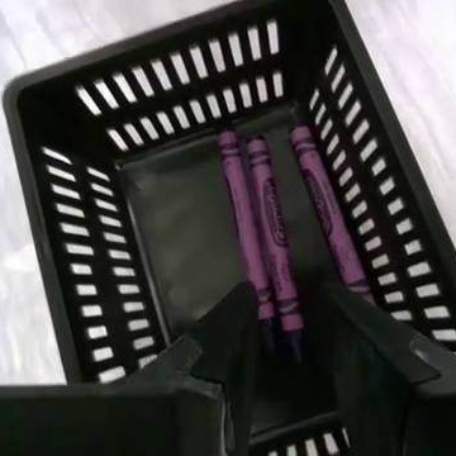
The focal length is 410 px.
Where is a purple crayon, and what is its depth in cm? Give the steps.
Location: (276, 246)
Endpoints: (255, 138), (297, 359)
Span in pixels = sqrt((297 - 255)^2 + (359 - 138)^2) = 225 px
Actual span: about 8.9 cm
Depth = focal length * actual span / span in pixels = 410 * 8.9 / 225 = 16.2 cm
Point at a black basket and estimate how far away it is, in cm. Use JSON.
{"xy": [256, 69], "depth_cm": 15.4}
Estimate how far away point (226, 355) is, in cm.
6.8
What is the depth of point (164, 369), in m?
0.063
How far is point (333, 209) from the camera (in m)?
0.162
